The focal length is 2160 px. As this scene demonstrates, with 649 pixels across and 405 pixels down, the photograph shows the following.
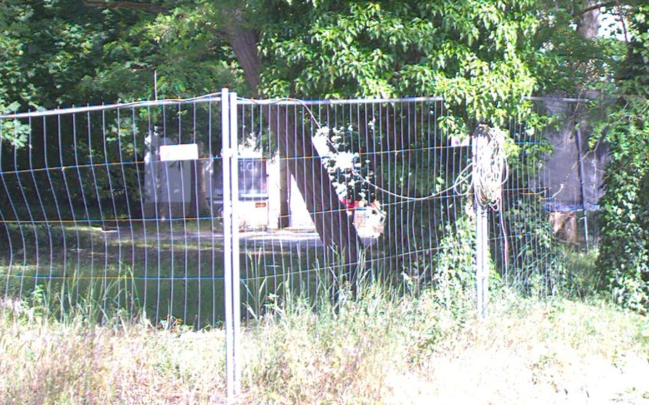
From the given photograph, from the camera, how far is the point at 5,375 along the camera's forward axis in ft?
43.5

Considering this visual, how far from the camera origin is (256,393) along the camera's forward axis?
1272 centimetres

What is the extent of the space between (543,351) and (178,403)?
3.44m

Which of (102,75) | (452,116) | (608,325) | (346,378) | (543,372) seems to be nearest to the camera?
(346,378)

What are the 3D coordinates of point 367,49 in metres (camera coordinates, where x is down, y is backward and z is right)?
(-1.07, -15.18, 0.30)

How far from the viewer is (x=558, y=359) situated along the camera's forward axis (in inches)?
599

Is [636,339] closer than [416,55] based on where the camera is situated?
No

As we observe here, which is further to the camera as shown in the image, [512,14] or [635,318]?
[635,318]

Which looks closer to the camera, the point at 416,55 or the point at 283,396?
the point at 283,396

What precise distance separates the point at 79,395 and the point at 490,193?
14.0 feet

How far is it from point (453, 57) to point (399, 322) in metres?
2.14

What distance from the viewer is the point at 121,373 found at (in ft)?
42.2

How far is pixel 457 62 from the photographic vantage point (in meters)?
15.2

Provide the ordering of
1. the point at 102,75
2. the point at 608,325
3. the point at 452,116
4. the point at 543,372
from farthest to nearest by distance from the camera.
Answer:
the point at 102,75 > the point at 608,325 > the point at 452,116 > the point at 543,372

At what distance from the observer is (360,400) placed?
41.9ft

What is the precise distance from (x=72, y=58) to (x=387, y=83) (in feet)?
56.0

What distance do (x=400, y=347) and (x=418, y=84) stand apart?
10.2 ft

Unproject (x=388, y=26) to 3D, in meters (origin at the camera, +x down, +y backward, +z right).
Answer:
(-1.23, -15.19, 0.45)

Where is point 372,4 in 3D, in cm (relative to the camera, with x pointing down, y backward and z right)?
(-139, -1533, 34)

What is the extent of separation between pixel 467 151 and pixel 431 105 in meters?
0.64

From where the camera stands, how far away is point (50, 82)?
3290 centimetres

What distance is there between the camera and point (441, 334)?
14239 mm

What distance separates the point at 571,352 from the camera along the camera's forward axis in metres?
15.2
